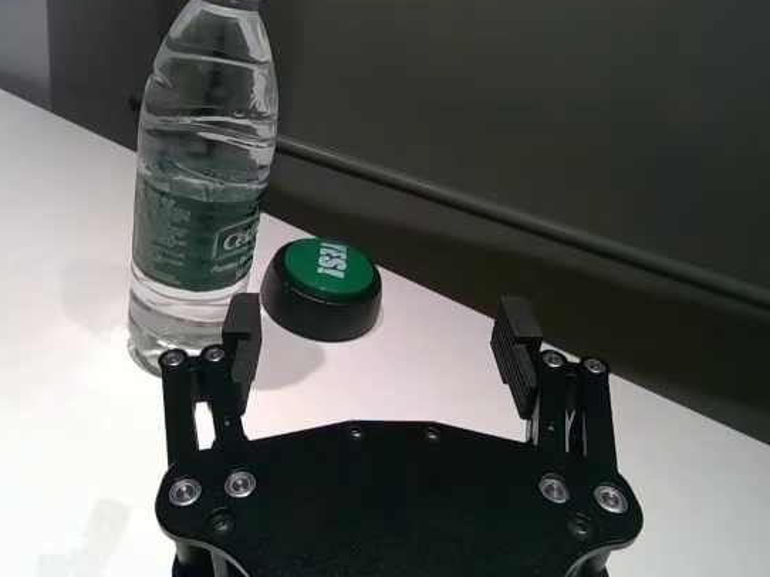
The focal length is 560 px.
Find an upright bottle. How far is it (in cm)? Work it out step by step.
Location: (202, 158)
Opposite edges: (136, 147), (272, 163)
Apparent size = √((272 − 136)² + (163 − 147)²) = 137 px
Real size ≈ 6.2 cm
Distance = focal length × real size ÷ apparent size = 560 × 6.2 ÷ 137 = 25.3 cm
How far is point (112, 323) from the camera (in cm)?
33.5
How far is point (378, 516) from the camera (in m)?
0.094
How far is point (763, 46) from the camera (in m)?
0.675
